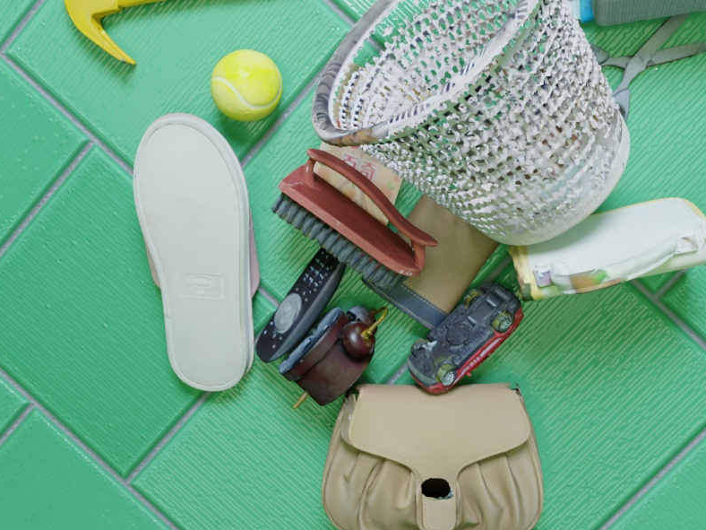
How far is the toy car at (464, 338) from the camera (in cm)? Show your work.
Edges: (416, 384), (513, 293)
Actual size across the view ≈ 12.2 cm
Size in pixels = √((513 − 416)² + (384 − 293)²) = 133 px
Focal length ≈ 820 px
Depth = focal length × actual size ÷ size in pixels = 820 × 12.2 ÷ 133 = 75.2 cm
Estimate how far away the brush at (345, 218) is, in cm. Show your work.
Edges: (290, 173), (422, 270)
Actual size across the view ≈ 14.5 cm
Size in pixels = √((422 − 290)² + (270 − 173)²) = 164 px
Depth = focal length × actual size ÷ size in pixels = 820 × 14.5 ÷ 164 = 72.5 cm
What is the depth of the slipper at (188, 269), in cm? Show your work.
Edges: (174, 113), (229, 388)
Actual size across the view ≈ 26.6 cm
Size in pixels = √((229 − 174)² + (388 − 113)²) = 280 px
Depth = focal length × actual size ÷ size in pixels = 820 × 26.6 ÷ 280 = 77.9 cm
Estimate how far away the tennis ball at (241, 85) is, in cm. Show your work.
Edges: (246, 49), (246, 122)
Actual size across the view ≈ 6.7 cm
Size in pixels = 122 − 49 = 73 px
Depth = focal length × actual size ÷ size in pixels = 820 × 6.7 ÷ 73 = 75.3 cm
